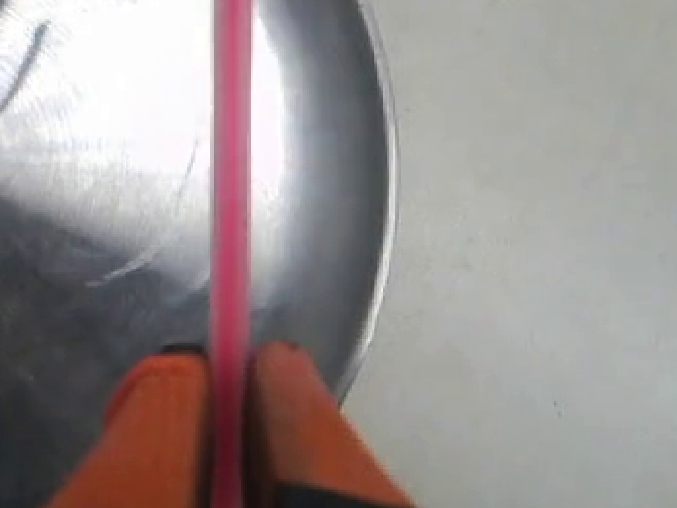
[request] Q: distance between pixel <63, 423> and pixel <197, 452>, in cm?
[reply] 17.1 cm
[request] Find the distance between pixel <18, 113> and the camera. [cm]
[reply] 24.6 cm
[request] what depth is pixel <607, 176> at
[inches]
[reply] 12.0 in
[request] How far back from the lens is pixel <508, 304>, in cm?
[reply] 29.3 cm
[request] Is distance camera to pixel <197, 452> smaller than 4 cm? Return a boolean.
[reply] false
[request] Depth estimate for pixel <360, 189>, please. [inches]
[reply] 10.6 in
